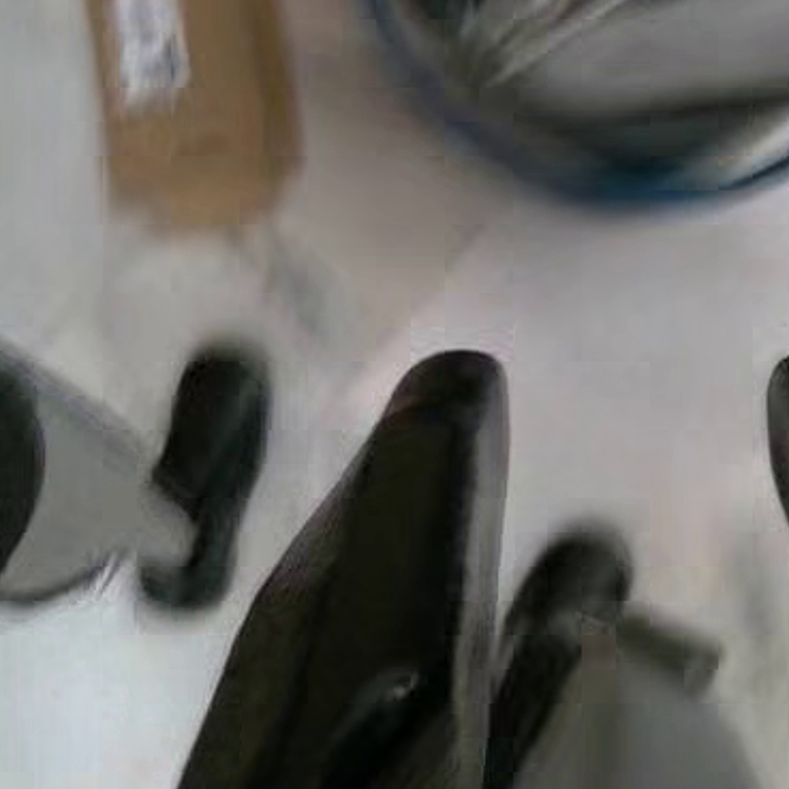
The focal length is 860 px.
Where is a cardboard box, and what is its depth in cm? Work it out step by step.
Position in the image: (197, 90)
Edge pixels: (96, 60), (283, 37)
Apparent span = √((283 - 96)² + (60 - 37)²) = 188 px
True span ≈ 14.4 cm
Depth = focal length × true span / apparent span = 860 × 14.4 / 188 = 65.9 cm
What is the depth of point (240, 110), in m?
0.645
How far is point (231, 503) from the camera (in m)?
0.587
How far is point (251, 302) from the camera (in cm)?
65.3
